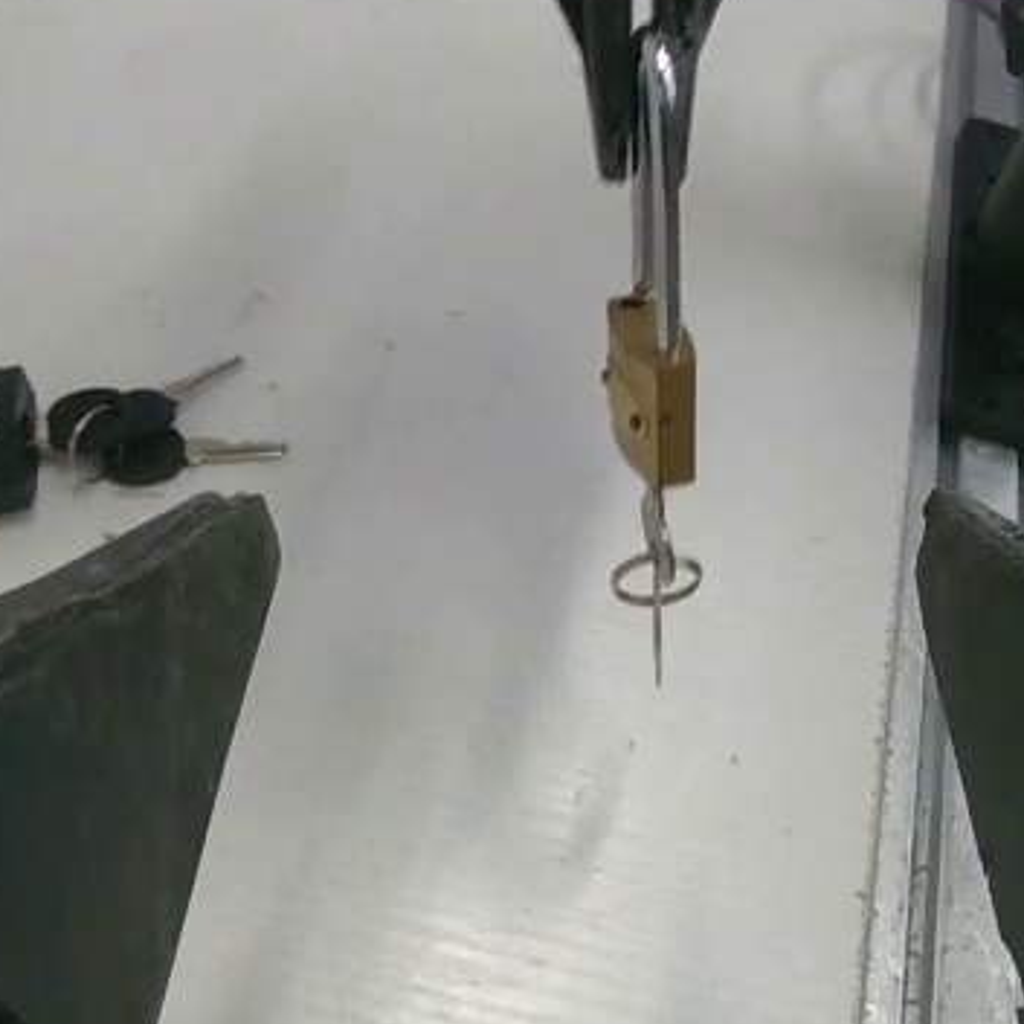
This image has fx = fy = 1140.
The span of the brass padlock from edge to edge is 1.7 cm.
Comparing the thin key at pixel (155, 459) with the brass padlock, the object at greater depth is the thin key.
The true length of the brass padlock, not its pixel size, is 3.4 cm.
